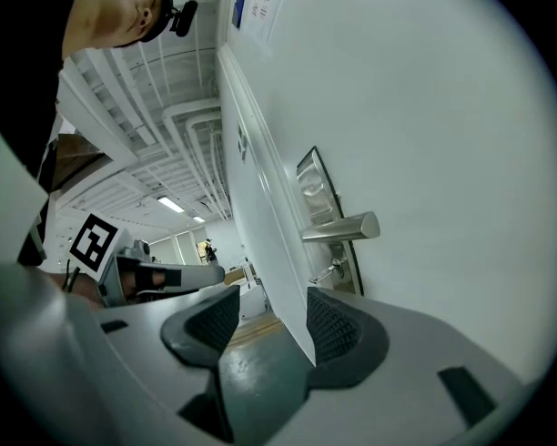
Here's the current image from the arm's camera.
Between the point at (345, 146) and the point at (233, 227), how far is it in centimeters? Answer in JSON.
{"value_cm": 515.9}
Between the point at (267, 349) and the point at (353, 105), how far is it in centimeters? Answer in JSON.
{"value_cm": 155.2}
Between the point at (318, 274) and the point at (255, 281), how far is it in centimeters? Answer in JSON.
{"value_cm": 215.3}
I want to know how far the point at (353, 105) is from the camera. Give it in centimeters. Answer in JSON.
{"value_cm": 11.4}
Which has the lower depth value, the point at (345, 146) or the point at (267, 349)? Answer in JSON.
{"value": "point at (345, 146)"}
